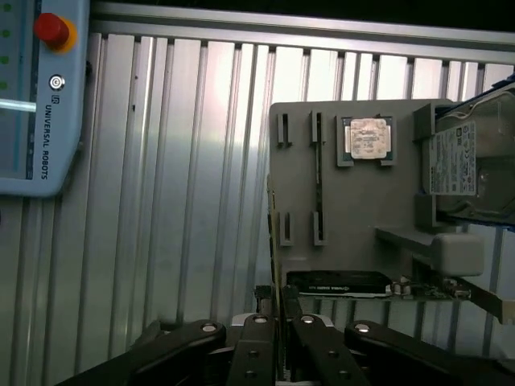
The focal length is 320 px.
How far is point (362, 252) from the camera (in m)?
0.35
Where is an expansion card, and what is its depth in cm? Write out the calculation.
Location: (338, 281)
Endpoints: (286, 282), (392, 285)
Span in the image = sqrt((392 - 286)**2 + (285 - 282)**2) = 106 px
Real span ~ 9.7 cm
Distance = focal length * real span / span in the image = 320 * 9.7 / 106 = 29.3 cm
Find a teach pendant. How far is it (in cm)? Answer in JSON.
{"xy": [40, 96], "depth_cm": 33.5}
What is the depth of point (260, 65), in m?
0.37
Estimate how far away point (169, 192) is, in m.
0.37
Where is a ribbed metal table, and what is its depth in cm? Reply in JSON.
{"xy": [186, 202], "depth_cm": 37.0}
